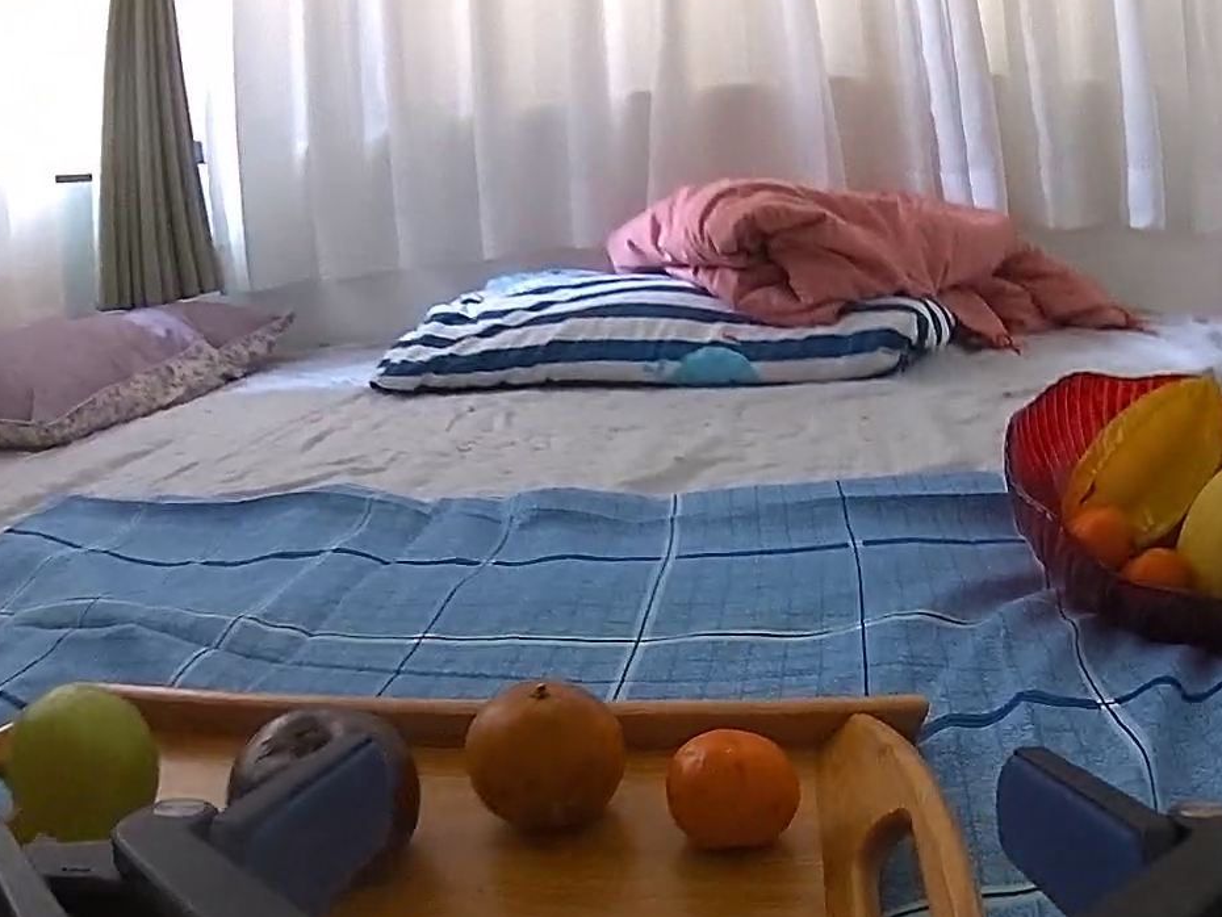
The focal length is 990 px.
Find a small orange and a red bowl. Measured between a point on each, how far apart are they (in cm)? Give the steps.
Small orange: pixel (733, 790), depth ~ 29.2 cm
Red bowl: pixel (1062, 423), depth ~ 54.1 cm
Gap in the image plane ~ 24.2 cm
Depth gap = 54.1 - 29.2 = 24.9 cm
Straight-line distance = sqrt(gap in the image plane**2 + depth gap**2) = sqrt(24.2**2 + 24.9**2) = 34.7 cm
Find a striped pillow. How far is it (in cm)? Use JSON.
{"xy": [536, 327], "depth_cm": 119.1}
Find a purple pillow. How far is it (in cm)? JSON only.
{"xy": [54, 381], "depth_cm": 117.9}
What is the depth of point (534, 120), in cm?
161.4
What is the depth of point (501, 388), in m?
1.200
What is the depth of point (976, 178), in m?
1.544
